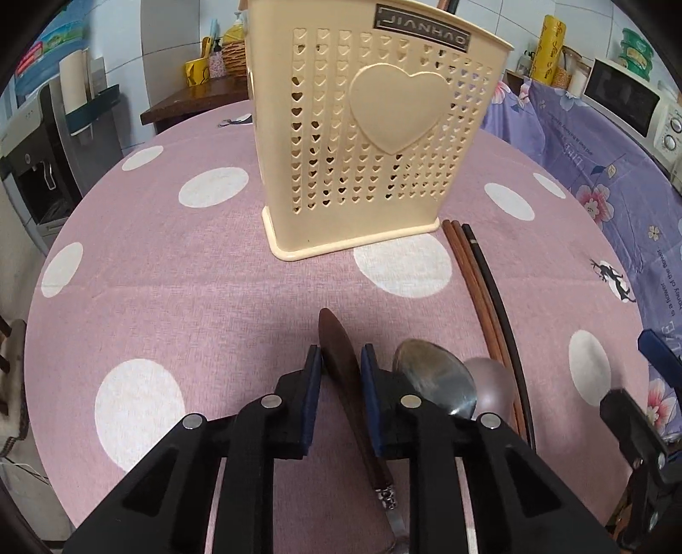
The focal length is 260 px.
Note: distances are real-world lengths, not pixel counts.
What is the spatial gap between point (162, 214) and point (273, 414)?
20.7 cm

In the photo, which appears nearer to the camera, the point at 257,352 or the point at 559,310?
the point at 257,352

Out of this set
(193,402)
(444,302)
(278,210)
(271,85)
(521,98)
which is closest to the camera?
(271,85)

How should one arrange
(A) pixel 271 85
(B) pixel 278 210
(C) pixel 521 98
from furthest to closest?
(C) pixel 521 98
(B) pixel 278 210
(A) pixel 271 85

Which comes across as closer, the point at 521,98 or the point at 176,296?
the point at 176,296

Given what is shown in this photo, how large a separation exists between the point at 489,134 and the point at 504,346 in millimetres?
495

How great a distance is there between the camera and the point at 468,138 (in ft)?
0.425

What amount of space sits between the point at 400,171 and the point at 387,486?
0.531 ft

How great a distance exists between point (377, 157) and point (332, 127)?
3.4 cm

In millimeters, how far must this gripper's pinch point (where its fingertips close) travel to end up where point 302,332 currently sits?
24

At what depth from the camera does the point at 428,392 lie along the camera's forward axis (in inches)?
4.15

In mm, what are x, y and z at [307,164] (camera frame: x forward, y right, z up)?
(115, -17, 58)

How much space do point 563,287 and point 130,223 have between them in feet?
1.335

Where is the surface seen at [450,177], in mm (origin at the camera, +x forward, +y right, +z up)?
(156, 74, 74)

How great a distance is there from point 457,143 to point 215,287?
0.174 metres

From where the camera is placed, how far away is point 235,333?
0.437 feet

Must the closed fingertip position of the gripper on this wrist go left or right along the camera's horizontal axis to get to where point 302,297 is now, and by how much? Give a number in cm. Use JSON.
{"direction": "left", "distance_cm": 2.2}

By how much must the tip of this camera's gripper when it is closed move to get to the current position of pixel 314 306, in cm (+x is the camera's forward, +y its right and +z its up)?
(1.7, -1.5, 2.3)

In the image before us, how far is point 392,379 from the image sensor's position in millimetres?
90

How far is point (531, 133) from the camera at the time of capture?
526 mm

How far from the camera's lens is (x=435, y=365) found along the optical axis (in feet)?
0.374

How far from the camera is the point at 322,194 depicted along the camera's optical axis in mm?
137

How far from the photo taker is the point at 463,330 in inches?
5.75

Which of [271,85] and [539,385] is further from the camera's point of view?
[539,385]

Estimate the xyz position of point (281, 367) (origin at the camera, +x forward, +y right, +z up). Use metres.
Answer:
(0.125, -0.031, -0.041)

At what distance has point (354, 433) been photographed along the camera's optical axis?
0.107m

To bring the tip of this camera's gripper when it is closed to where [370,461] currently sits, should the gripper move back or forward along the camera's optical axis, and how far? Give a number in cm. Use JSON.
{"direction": "back", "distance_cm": 3.5}
